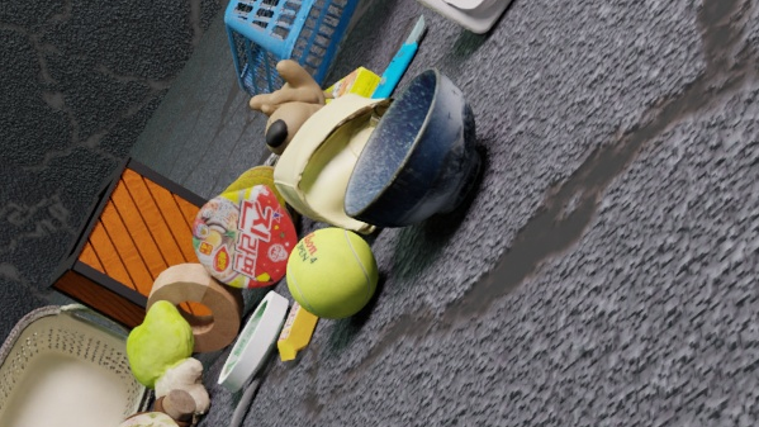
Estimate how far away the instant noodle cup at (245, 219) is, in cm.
113.3
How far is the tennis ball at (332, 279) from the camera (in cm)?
83.0
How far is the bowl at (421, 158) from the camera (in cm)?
77.7
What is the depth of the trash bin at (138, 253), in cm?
126.9
